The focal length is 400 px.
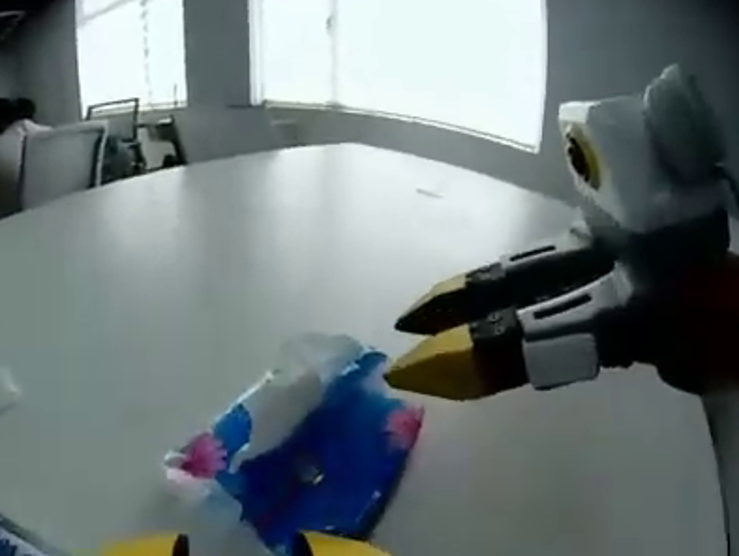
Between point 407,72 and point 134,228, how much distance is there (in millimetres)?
1841

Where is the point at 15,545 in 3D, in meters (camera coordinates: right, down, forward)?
(-0.169, 0.130, 0.103)

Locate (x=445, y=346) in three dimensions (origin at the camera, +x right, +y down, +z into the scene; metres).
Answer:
(0.035, 0.030, 0.178)

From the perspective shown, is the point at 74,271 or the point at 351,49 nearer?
the point at 74,271

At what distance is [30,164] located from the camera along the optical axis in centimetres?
86.5

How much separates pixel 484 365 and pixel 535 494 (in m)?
0.111

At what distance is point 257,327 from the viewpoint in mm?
314

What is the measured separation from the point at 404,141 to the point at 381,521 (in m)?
2.064

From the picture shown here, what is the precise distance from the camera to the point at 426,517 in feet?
0.603

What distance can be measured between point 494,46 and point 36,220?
1.929 metres

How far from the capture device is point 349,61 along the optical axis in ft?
6.711

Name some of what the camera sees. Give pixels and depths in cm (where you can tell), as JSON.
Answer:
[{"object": "blue tissue pack", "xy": [314, 459]}, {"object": "white table", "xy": [150, 288], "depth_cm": 35.3}]

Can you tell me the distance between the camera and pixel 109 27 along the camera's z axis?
2.500 metres

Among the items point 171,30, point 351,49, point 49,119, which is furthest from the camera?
point 49,119

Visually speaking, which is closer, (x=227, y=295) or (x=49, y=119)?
(x=227, y=295)

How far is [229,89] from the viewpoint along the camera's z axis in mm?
2391

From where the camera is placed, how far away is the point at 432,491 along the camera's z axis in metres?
0.199

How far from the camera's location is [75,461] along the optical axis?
0.559 ft
